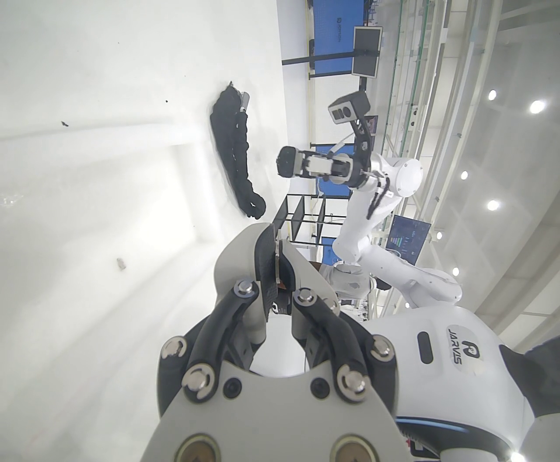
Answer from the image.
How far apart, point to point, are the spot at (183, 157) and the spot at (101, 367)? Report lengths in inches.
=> 8.8in.
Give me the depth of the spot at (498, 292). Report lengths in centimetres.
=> 328.4cm.
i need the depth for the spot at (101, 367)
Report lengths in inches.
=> 6.7in.
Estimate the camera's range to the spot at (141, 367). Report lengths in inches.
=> 8.7in.
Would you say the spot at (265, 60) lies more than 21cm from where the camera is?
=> Yep.
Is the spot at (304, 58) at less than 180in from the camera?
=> Yep.
